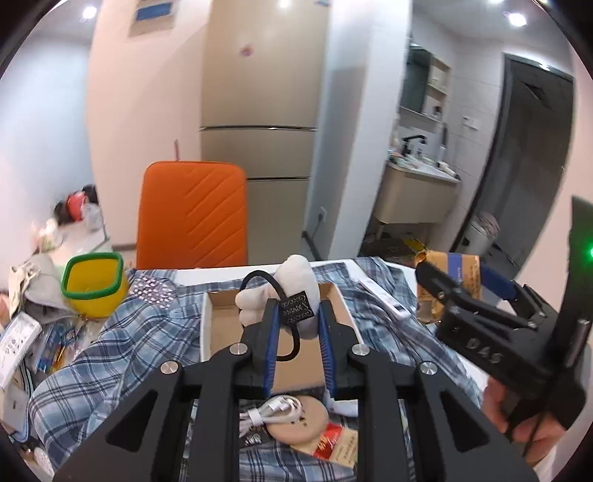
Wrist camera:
Question: Which sits in front relative to the camera, point (311, 83) or point (354, 244)?
Answer: Point (311, 83)

Question: Which sits in front relative to the camera, point (217, 109) or point (197, 106)?
Answer: Point (217, 109)

Question: Which sits in front relative to the camera, point (300, 164) or point (332, 155)?
Answer: Point (300, 164)

Question: What's the depth of point (301, 168) in this frame (cm)?
Answer: 105.0 centimetres

Question: Estimate the real-world distance between point (354, 244) and point (197, 106). Answer in cm.
Answer: 140.3 centimetres

Question: Using depth, how far is point (217, 109) from point (300, 164) (cm)?
Answer: 46.7 centimetres

